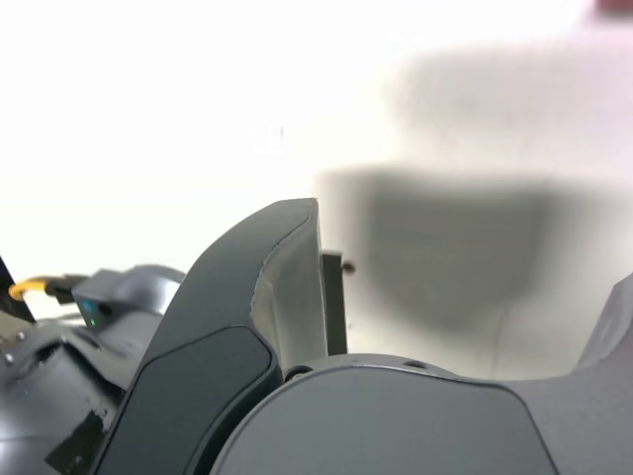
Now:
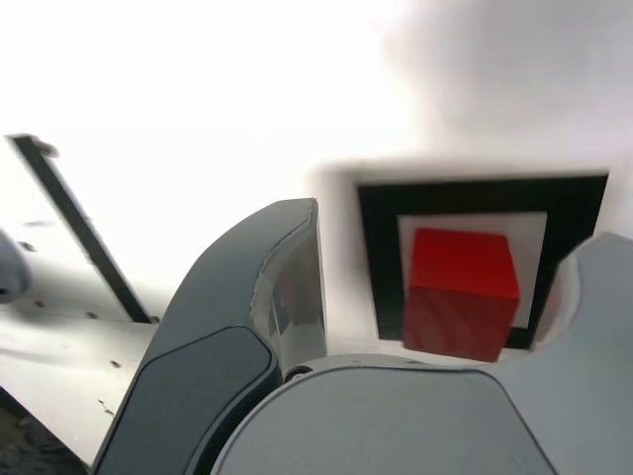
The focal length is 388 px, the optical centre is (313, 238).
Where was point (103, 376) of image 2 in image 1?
hidden
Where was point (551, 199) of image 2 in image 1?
out of view
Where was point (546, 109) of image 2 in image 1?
out of view
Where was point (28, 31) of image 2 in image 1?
[404, 186]
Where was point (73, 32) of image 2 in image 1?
[452, 195]
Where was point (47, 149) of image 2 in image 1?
[346, 268]
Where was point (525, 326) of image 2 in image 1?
out of view
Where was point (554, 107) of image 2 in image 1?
out of view
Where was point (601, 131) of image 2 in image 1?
out of view
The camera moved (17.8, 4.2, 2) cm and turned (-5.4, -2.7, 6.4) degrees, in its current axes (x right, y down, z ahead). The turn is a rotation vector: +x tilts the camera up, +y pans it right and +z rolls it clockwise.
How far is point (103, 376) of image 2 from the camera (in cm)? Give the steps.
Match in image 1: hidden, so can't triangulate
Depth by eye ≈ 37.2 cm
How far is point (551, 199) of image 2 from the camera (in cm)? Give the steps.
Match in image 1: out of view, so can't triangulate
Depth by eye ≈ 15.6 cm
